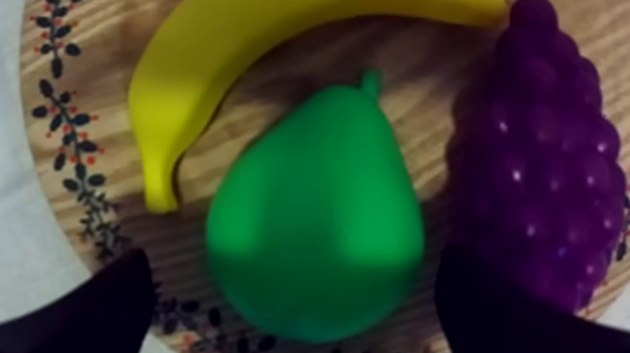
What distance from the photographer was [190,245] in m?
0.162

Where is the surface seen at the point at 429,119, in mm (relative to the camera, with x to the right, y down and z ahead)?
(43, -21, 165)

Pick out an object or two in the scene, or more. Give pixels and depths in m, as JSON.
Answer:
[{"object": "green pear", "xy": [316, 216], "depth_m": 0.113}, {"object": "banana", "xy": [256, 26], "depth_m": 0.134}]

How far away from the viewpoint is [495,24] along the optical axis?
0.482 feet

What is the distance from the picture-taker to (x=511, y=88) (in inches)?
5.18

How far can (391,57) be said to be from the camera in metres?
0.164

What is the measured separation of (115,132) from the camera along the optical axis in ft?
0.518

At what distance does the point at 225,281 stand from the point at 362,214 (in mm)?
42

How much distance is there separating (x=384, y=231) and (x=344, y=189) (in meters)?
0.015

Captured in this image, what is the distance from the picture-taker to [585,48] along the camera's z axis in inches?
6.34

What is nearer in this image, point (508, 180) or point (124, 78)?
point (508, 180)

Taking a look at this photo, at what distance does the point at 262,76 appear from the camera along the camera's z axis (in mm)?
163

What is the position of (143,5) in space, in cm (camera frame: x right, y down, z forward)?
(-6.6, -6.6, 15.6)

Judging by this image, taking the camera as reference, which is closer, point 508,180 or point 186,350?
point 508,180

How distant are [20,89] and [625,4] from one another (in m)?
0.264

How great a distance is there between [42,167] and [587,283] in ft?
0.657

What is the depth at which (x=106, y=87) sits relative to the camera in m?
0.157
